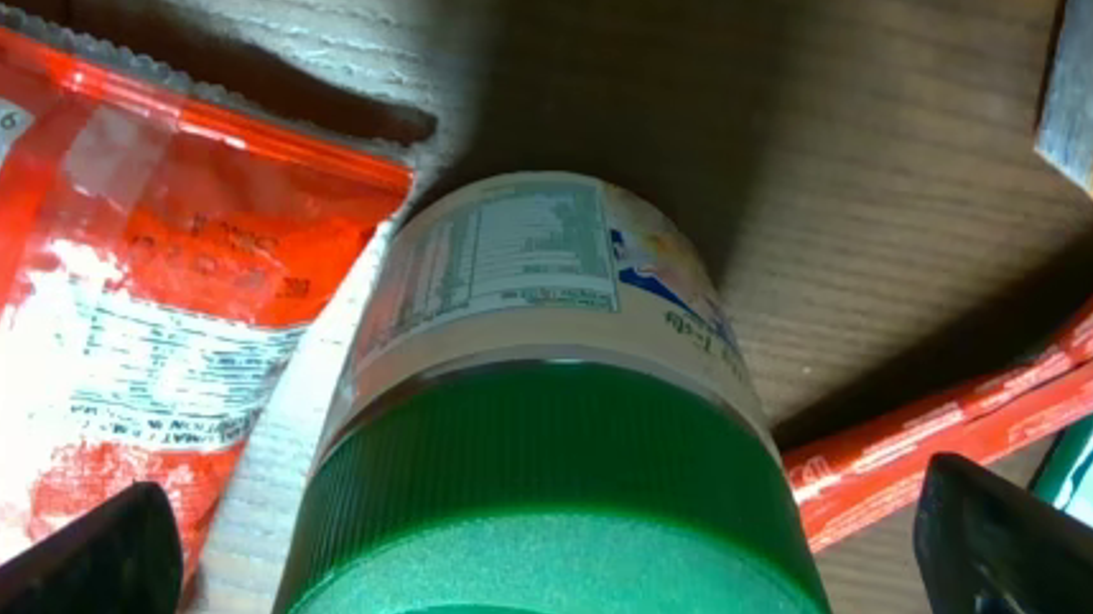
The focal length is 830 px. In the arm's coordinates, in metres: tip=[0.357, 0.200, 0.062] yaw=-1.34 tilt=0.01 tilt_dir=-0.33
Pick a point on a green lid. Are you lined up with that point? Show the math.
Green lid: at (549, 546)
Where the gripper would land: (525, 541)
Error right in the picture ~ 0.003 m
Error up in the picture ~ 0.012 m
Picture right, in the arm's axes = (cos(yaw), sin(yaw)) = (cos(-1.34), sin(-1.34)) = (0.229, -0.973)
Picture up, in the arm's axes = (-sin(yaw), cos(yaw)) = (0.973, 0.229)
Move = error right * picture right + error up * picture up = 0.003 * (0.229, -0.973) + 0.012 * (0.973, 0.229) = (0.012, 0.000) m
New position = tip + move = (0.357, 0.200) + (0.012, 0.000) = (0.369, 0.200) m
Distance to move = sqrt(0.012**2 + 0.000**2) = 0.012 m
Lined up (within 0.02 m)? 0.012 < 0.02, so yes
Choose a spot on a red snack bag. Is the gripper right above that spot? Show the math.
Red snack bag: at (44, 243)
Where the gripper would land: (525, 541)
Error right in the picture ~ -0.072 m
Error up in the picture ~ 0.020 m
Picture right, in the arm's axes = (cos(yaw), sin(yaw)) = (cos(-1.34), sin(-1.34)) = (0.229, -0.973)
Picture up, in the arm's axes = (-sin(yaw), cos(yaw)) = (0.973, 0.229)
Move = error right * picture right + error up * picture up = -0.072 * (0.229, -0.973) + 0.020 * (0.973, 0.229) = (0.003, 0.075) m
New position = tip + move = (0.357, 0.200) + (0.003, 0.075) = (0.360, 0.275) m
Distance to move = sqrt(0.003**2 + 0.075**2) = 0.075 m
Lined up (within 0.02 m)? 0.075 >= 0.02, so no
